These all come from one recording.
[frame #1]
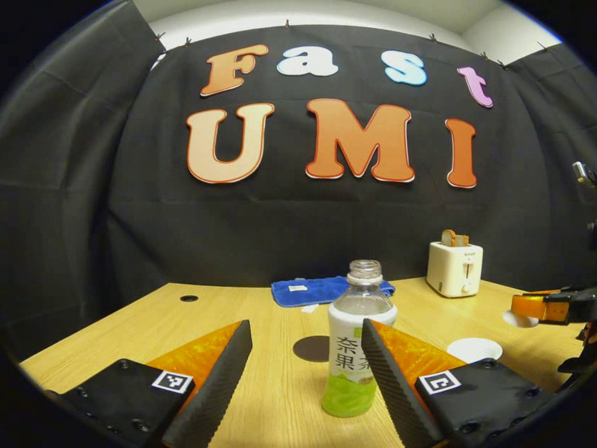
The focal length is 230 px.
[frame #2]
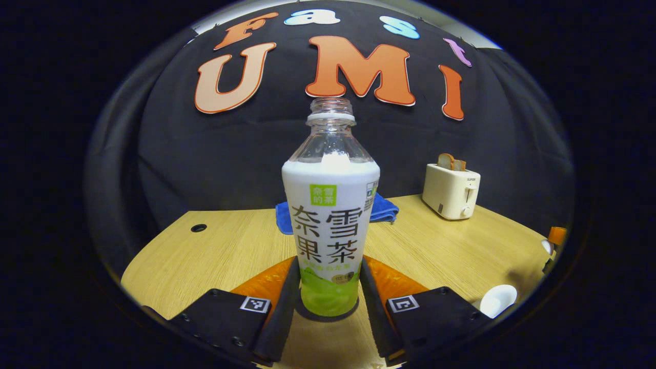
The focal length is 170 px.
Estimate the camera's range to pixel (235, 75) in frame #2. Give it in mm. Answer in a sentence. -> That's 248 millimetres.
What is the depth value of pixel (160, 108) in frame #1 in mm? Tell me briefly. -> Roughly 661 millimetres from the viewpoint.
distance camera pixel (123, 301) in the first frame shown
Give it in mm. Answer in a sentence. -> Pixel (123, 301) in the first frame shown sits about 677 millimetres away.
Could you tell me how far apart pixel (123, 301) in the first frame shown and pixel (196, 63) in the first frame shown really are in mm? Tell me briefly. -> Just about 1140 millimetres.
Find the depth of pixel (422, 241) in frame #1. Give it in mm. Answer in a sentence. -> I'd estimate 693 millimetres.
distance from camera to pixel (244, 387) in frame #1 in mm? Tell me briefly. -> About 230 millimetres.
